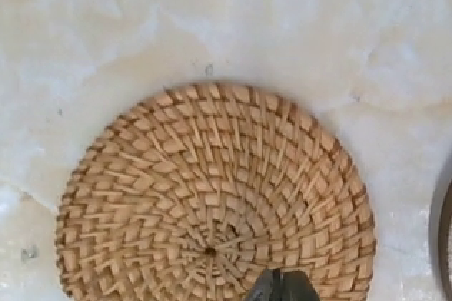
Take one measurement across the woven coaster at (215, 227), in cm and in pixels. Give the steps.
Real span ≈ 10.6 cm
Edges: (57, 258), (362, 183)
Span in the image = √((362 − 57)² + (258 − 183)²) = 314 px
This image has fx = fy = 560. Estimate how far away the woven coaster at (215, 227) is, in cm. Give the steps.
Distance = focal length × real span / span in the image = 560 × 10.6 / 314 = 18.9 cm
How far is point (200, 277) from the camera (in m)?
0.191
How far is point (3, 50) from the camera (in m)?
0.182
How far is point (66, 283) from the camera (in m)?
0.191
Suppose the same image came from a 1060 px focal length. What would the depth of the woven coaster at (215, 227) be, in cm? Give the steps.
Distance = focal length × real span / span in the image = 1060 × 10.6 / 314 = 35.8 cm
